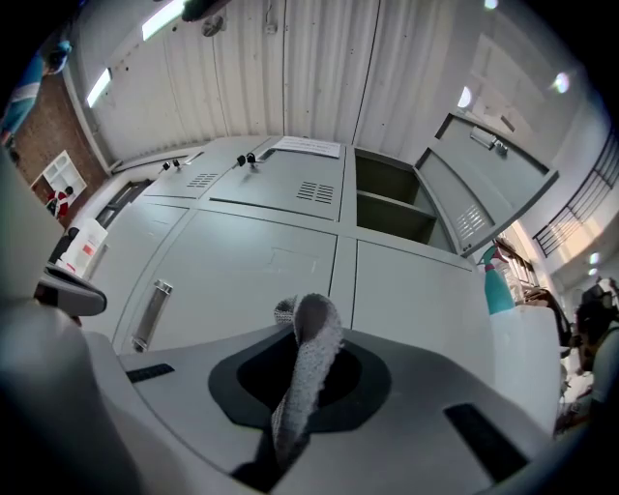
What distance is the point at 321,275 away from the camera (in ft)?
0.583

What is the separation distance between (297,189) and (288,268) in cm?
17.1

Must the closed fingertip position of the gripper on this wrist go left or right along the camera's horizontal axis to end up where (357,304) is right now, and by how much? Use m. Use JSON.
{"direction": "right", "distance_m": 0.065}

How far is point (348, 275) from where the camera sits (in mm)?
180

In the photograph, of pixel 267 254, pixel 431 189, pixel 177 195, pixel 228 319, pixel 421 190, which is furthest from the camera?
pixel 421 190

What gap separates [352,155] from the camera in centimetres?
40.5

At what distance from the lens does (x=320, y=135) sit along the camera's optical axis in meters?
1.227

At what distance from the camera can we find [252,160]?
0.302 metres

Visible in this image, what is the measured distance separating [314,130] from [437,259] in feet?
5.104

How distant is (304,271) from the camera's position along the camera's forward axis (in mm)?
179

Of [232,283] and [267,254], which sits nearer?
[232,283]

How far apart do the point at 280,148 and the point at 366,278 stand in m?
0.431

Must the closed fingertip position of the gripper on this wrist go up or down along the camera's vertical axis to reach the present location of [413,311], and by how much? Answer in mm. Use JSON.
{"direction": "down", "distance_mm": 25}

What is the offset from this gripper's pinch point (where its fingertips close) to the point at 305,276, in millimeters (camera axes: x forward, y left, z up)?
(69, -4, 22)

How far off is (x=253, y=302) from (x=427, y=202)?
1.836 feet

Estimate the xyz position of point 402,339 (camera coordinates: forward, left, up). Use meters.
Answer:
(0.136, -0.110, -0.104)

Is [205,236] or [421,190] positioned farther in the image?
[421,190]

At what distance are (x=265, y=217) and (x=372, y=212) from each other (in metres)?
0.325

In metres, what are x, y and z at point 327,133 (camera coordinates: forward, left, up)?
(1.199, -0.192, 1.146)

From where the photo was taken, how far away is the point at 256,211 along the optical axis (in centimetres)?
23.2

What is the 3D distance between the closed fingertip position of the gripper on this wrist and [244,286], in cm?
8.9

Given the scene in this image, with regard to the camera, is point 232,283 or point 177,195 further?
point 177,195

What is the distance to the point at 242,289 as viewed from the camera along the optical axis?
0.160 m

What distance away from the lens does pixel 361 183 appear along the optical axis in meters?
0.546

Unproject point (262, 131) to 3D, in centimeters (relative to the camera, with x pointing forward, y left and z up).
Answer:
(124.8, 47.5, 125.1)

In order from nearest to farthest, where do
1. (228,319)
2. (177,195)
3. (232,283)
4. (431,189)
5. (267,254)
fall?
(228,319) < (232,283) < (267,254) < (177,195) < (431,189)

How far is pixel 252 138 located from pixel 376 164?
0.482 m
